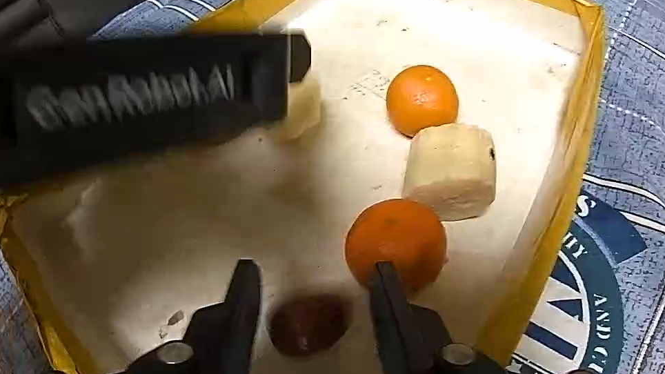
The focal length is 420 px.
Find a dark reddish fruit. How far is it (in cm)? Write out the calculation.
Location: (308, 324)
Edges: (267, 329), (350, 322)
Apparent span = √((350 - 267)² + (329 - 322)²) = 83 px
Actual span ≈ 3.0 cm
Depth = focal length × actual span / apparent span = 420 × 3.0 / 83 = 15.2 cm
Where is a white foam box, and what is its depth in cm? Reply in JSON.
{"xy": [456, 18], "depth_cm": 26.1}
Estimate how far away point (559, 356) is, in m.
0.128
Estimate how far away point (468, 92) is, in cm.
22.0
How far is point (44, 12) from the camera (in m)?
0.727
